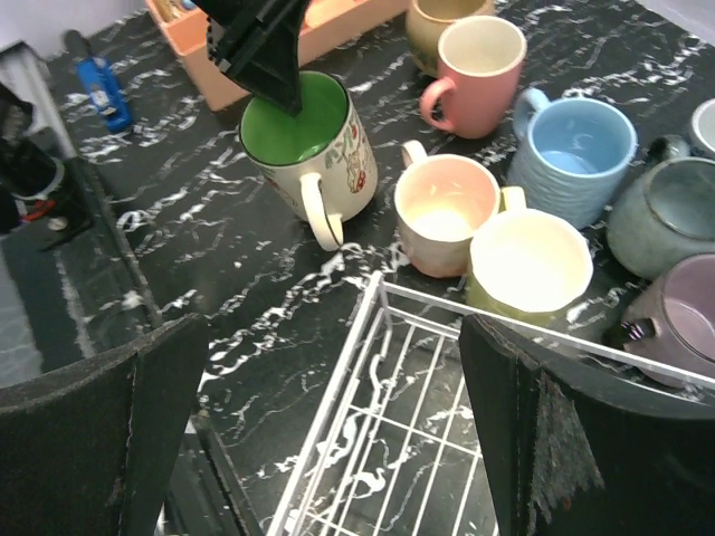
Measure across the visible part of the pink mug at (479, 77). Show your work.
True size ≈ 8.0 cm
Edges: (438, 64), (515, 88)
Size in pixels = √((515 - 438)² + (88 - 64)²) = 81 px
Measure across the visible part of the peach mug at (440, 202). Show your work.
True size ≈ 11.1 cm
Edges: (418, 270), (457, 155)
Size in pixels = √((457 - 418)² + (270 - 155)²) = 121 px
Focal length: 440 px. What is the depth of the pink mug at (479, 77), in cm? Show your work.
Depth = focal length · true size / size in pixels = 440 · 8.0 / 81 = 43.5 cm
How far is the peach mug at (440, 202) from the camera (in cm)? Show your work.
Depth = focal length · true size / size in pixels = 440 · 11.1 / 121 = 40.4 cm
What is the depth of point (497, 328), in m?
0.124
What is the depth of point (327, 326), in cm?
43.2
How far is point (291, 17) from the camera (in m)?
0.331
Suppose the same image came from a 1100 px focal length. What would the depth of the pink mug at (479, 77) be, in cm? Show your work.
Depth = focal length · true size / size in pixels = 1100 · 8.0 / 81 = 108.6 cm
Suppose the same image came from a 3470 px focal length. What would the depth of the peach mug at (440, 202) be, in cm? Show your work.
Depth = focal length · true size / size in pixels = 3470 · 11.1 / 121 = 318.3 cm
